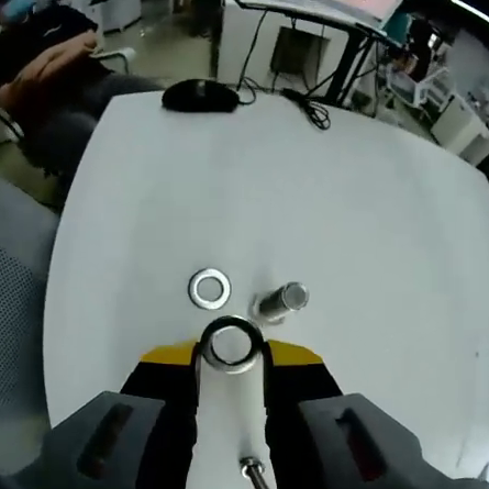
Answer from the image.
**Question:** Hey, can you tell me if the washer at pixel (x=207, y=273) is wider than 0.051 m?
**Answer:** no

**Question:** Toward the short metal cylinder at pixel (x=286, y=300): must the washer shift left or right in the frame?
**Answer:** right

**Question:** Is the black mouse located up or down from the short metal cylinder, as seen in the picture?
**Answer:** up

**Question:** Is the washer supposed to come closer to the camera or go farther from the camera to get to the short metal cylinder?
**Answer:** closer

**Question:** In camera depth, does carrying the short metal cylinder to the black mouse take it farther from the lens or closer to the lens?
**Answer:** farther

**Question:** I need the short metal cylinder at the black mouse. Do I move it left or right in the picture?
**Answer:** left

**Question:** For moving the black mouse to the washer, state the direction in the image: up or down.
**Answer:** down

